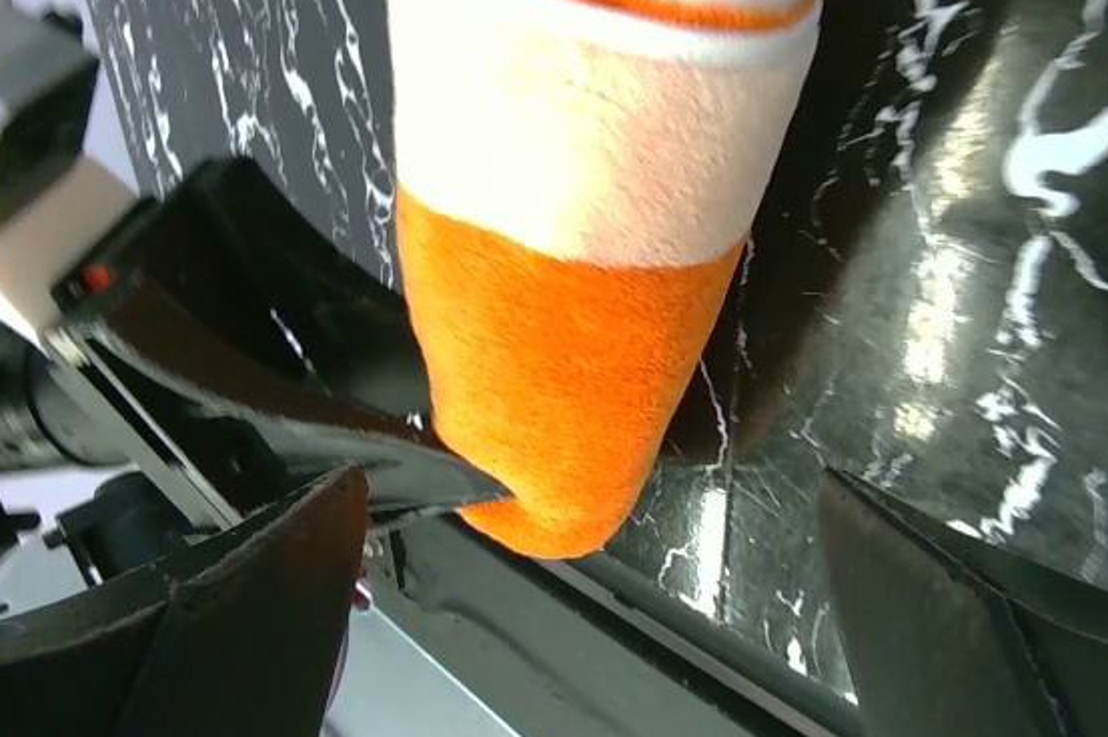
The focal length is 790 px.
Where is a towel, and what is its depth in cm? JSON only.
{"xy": [600, 53], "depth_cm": 13.8}
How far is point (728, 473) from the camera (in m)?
0.27
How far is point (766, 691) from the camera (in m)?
0.29
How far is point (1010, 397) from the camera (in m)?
0.19
